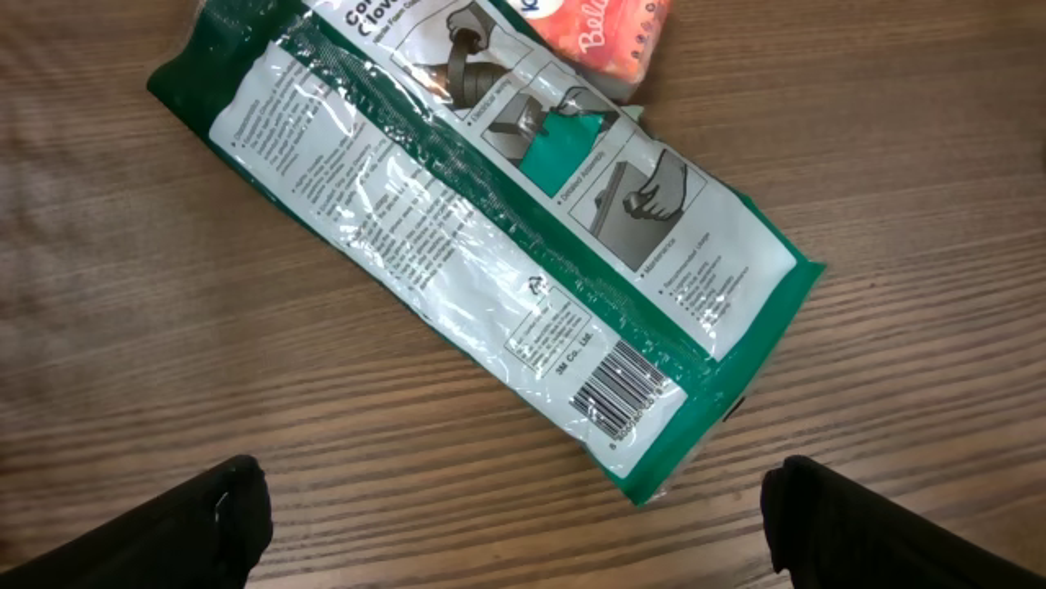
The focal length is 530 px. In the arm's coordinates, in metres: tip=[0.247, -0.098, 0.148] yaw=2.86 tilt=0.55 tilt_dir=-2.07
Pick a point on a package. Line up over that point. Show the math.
Package: at (608, 277)
Where the gripper would land: (477, 391)
Gap right in the picture: about 0.053 m
Gap up in the picture: about 0.052 m
Picture right, in the arm's axes = (cos(yaw), sin(yaw)) = (cos(2.86), sin(2.86)) = (-0.961, 0.278)
Picture up, in the arm's axes = (-sin(yaw), cos(yaw)) = (-0.278, -0.961)
Move = gap right * picture right + gap up * picture up = 0.053 * (-0.961, 0.278) + 0.052 * (-0.278, -0.961) = (-0.065, -0.035) m
Target = tip + move = (0.247, -0.098) + (-0.065, -0.035) = (0.182, -0.133) m
Length of the move = sqrt((-0.065)^2 + (-0.035)^2) = 0.074 m
Lined up to begin with (within 0.02 m)? 0.074 >= 0.02, so no
